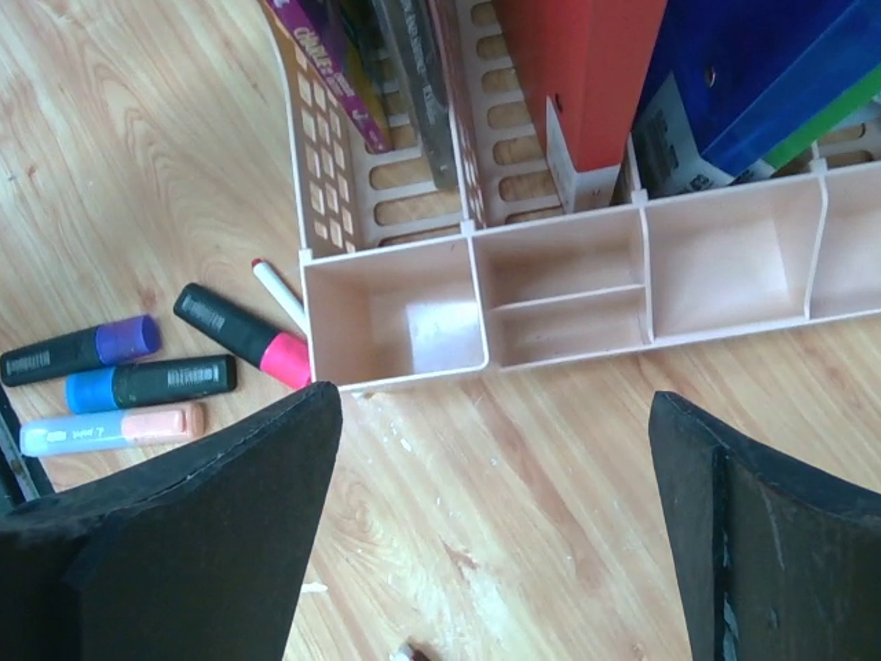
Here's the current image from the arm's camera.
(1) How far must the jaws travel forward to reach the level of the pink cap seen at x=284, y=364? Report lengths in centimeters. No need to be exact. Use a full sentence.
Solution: Counting only the direction the gripper points, the pink cap seen at x=284, y=364 is ahead of the jaw tips by 13 cm.
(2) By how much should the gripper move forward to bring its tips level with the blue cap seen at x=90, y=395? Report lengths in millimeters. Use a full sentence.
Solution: Only counting the approach direction, the blue cap seen at x=90, y=395 is forward of the fingertip plane by 118 mm.
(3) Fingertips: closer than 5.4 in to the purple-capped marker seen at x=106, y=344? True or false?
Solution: False
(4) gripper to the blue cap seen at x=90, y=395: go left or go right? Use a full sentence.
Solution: The side of the gripper that the blue cap seen at x=90, y=395 is on is the left.
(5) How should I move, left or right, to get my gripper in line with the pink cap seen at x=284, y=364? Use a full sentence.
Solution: To reach the pink cap seen at x=284, y=364, the hand has to go left.
